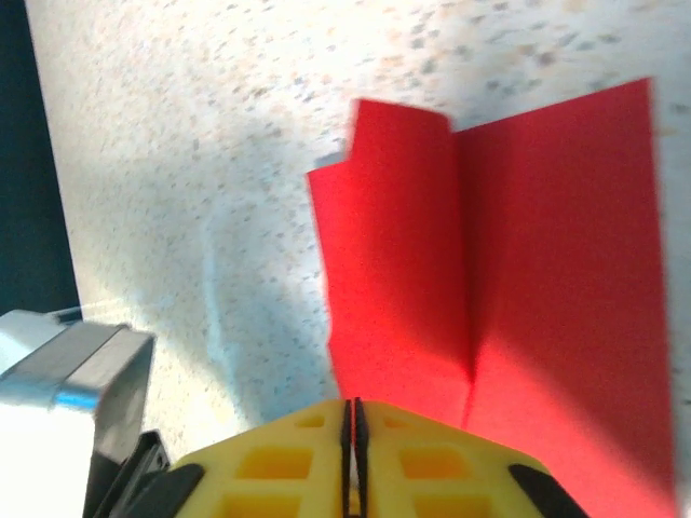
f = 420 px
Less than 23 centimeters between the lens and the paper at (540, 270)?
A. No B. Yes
B. Yes
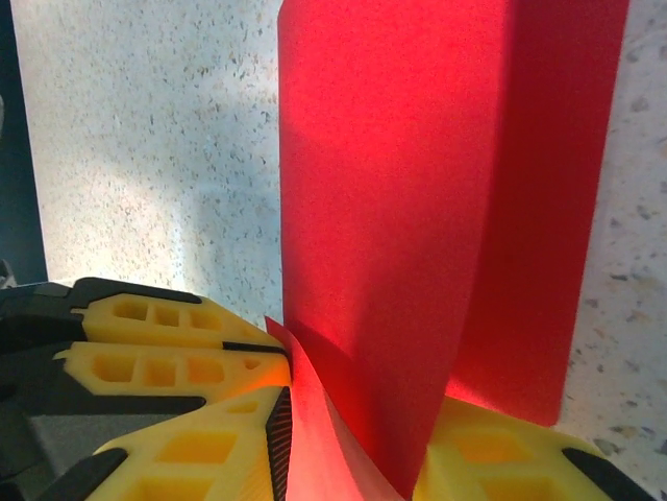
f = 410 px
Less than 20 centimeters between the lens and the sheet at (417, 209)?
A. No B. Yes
B. Yes
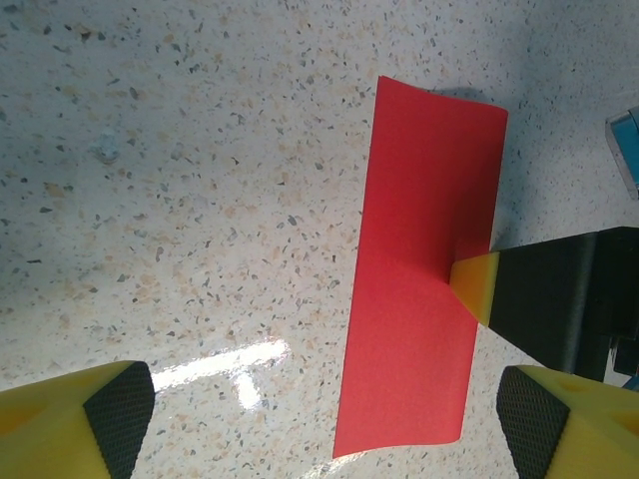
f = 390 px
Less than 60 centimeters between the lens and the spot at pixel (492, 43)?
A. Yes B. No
A. Yes
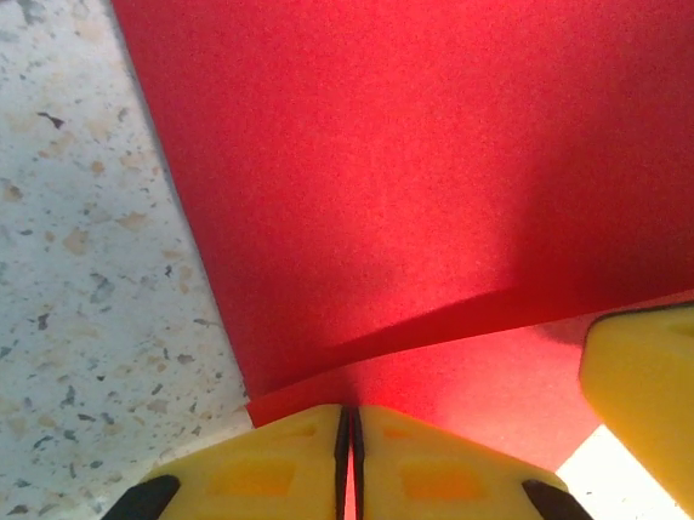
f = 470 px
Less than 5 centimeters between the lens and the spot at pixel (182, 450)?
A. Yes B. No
B. No
